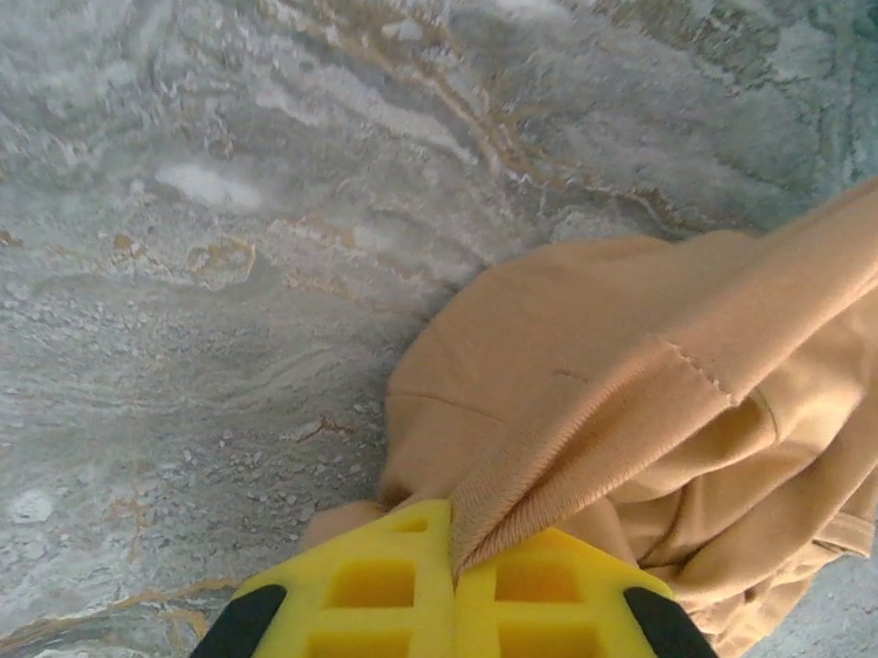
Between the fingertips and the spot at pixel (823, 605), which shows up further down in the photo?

the spot at pixel (823, 605)

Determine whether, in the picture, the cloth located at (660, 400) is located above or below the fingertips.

above

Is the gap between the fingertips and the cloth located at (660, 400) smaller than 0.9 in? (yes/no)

no

